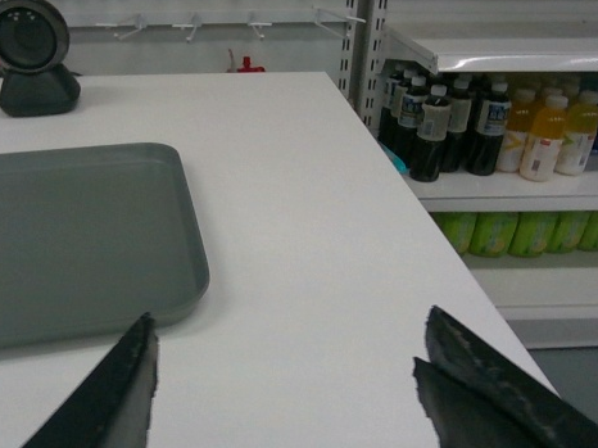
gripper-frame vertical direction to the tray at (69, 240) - Down.
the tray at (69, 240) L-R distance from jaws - Left by 14.2 cm.
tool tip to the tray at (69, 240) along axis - 25.0 cm.
